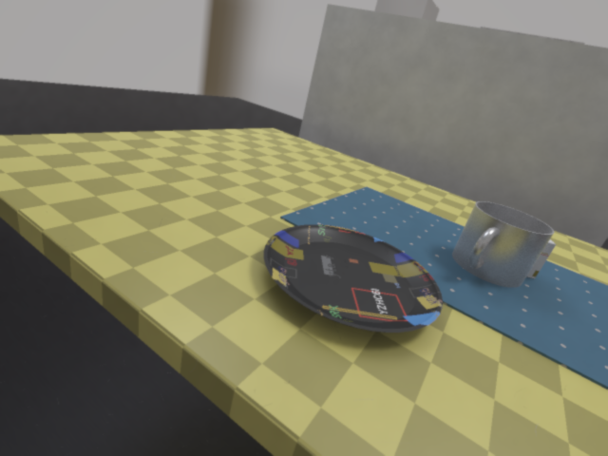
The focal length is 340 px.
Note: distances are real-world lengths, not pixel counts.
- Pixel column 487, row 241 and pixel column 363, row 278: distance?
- approx. 14 cm
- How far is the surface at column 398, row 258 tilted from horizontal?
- approx. 29°
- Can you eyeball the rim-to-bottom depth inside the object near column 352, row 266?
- approx. 1 cm
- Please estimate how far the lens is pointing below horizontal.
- approx. 25°
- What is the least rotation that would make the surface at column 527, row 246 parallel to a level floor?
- approx. 89°
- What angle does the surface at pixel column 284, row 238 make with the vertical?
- approx. 59°
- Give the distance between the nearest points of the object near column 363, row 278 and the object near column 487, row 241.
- approx. 6 cm
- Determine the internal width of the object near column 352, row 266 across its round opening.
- approx. 16 cm
